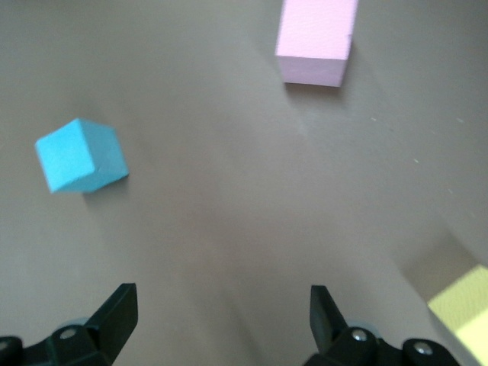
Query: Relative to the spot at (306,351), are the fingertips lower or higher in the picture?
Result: higher
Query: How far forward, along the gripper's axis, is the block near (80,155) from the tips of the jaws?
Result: ~0.154 m
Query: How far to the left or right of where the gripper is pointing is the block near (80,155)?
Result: 0.161 m to the left
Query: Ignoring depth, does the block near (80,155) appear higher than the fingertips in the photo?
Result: yes
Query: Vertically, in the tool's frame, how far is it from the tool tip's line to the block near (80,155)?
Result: 0.072 m up
